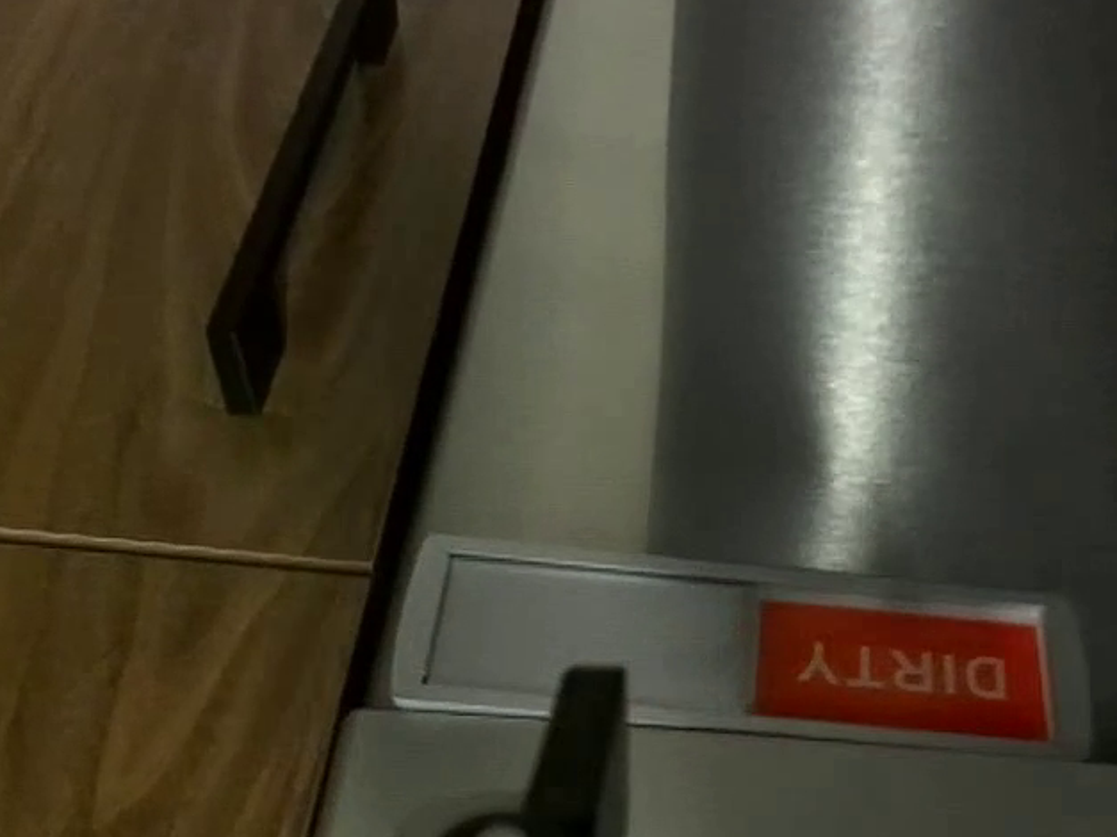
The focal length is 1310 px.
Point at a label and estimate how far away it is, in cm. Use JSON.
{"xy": [889, 668], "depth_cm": 33.8}
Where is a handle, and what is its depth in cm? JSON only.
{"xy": [248, 308], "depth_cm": 38.0}
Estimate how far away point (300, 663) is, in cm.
35.1
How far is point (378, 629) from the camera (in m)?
0.360
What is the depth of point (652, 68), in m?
0.485
